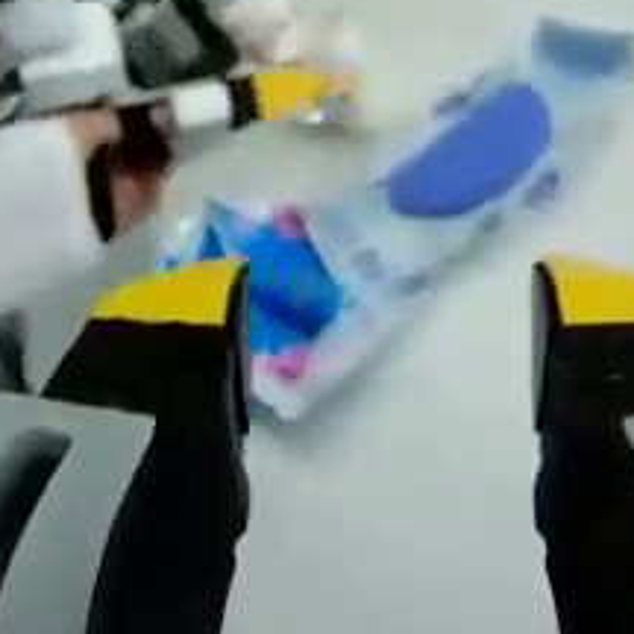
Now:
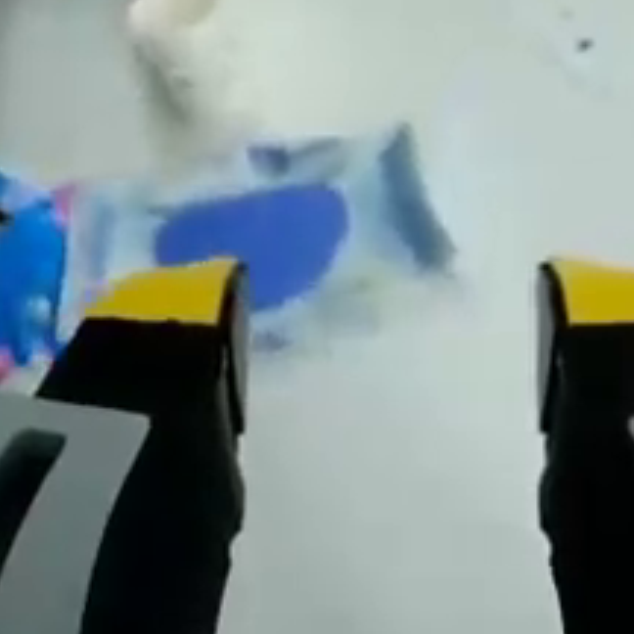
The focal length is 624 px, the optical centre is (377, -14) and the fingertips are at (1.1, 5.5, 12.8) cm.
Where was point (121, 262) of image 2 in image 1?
[370, 232]
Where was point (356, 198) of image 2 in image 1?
[539, 81]
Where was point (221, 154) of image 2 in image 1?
[406, 127]
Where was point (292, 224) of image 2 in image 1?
[502, 119]
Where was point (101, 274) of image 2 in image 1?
[358, 244]
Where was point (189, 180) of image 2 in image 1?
[391, 152]
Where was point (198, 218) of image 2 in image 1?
[414, 169]
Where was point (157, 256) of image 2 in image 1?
[401, 207]
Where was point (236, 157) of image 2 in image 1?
[423, 119]
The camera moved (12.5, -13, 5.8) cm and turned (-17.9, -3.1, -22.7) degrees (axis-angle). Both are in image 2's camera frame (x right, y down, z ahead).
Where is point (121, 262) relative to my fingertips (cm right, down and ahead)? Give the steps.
In image 1: (370, 232)
Lens distortion: too large to triangulate
Estimated depth ~ 30.2 cm
Right of the camera ~ -14.3 cm
Down from the camera ~ 15.5 cm
From the fingertips = (right, down, depth) - fingertips = (-14.3, 15.5, 30.2) - (1.1, 5.5, 12.8) = (-15.4, 10.0, 17.4) cm
Would the fingertips close on that exact spot? no
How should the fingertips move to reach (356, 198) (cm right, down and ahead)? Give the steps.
In image 1: (539, 81)
Lens distortion: small
Without the rotation = (539, 81) rotated by (17.9, 3.1, 22.7) degrees = (561, -48)
Disparity in y = -48 - 198 = -246 px
Pixels from centre = -48 - (-14) = -34 px
Depth = (focal length * move down - pixels from centre * move ahead) / disparity = (624 * (-13) - (-34) * 5.8) / (-246) = (-8112 - (-197.2)) / (-246) = -7914.8 / (-246) = 32.2 cm
Right of the camera ~ -1.1 cm
Down from the camera ~ 11.4 cm
From the fingertips = (right, down, depth) - fingertips = (-1.1, 11.4, 32.2) - (1.1, 5.5, 12.8) = (-2.2, 5.9, 19.4) cm
Would the fingertips close on that exact spot? no
